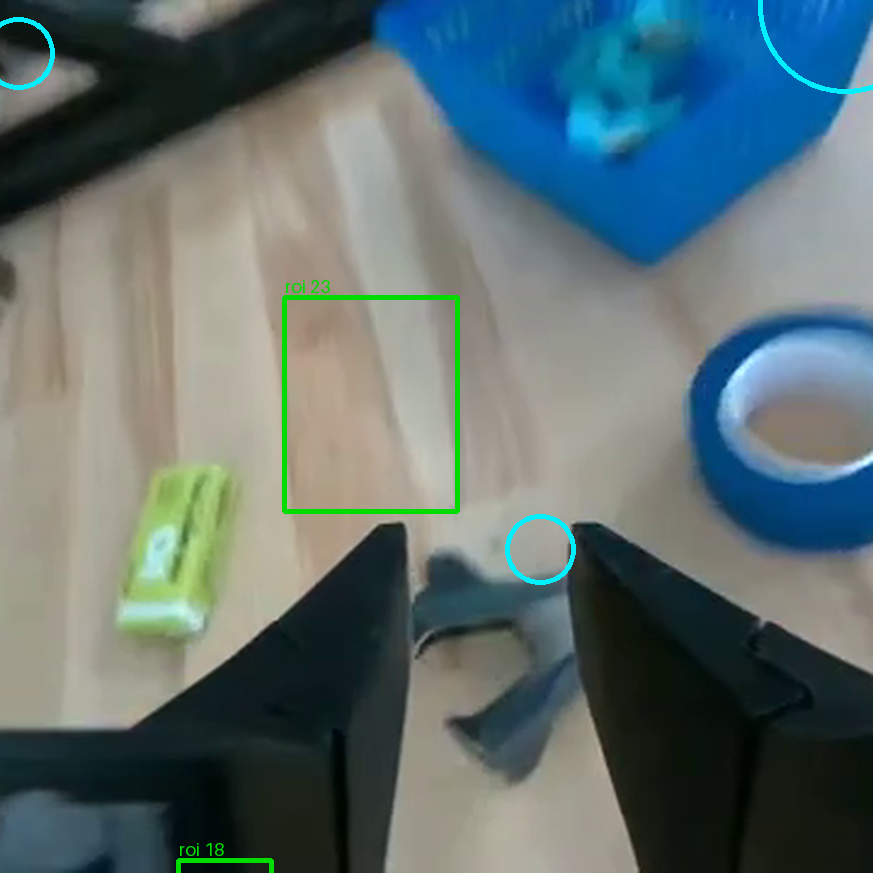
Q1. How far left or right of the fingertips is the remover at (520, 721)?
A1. 1.1 centimeters right

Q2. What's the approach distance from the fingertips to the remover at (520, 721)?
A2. 6.1 centimeters

